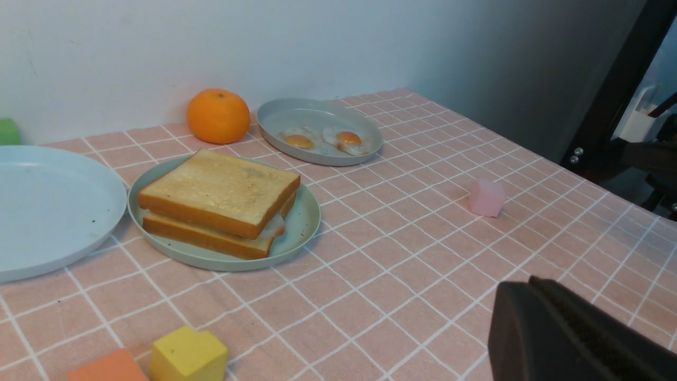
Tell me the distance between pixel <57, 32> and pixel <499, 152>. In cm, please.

69.2

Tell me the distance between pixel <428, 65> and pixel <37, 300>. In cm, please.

83.4

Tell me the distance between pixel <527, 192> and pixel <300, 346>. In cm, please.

49.3

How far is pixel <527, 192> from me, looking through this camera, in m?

0.730

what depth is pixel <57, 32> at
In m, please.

0.476

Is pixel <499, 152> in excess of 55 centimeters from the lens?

Yes

